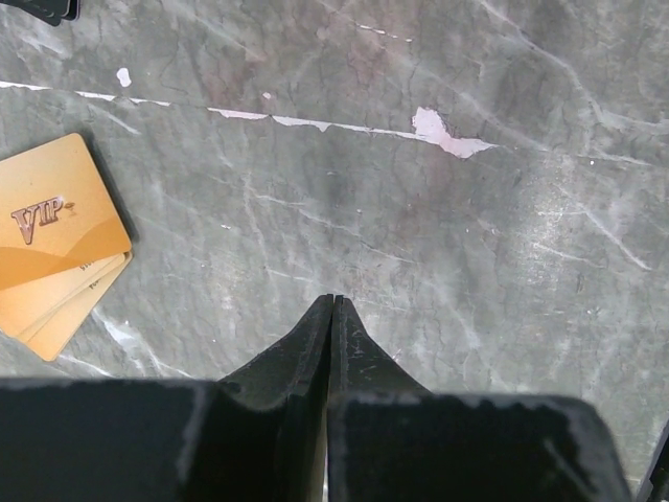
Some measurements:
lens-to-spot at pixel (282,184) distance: 7.5 inches
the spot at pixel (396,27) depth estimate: 6.5 inches
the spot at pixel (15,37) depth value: 7.5 inches
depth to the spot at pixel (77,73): 7.5 inches
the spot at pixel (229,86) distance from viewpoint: 7.2 inches
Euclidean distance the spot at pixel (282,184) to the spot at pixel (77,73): 3.8 inches
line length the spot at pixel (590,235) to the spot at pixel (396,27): 4.4 inches
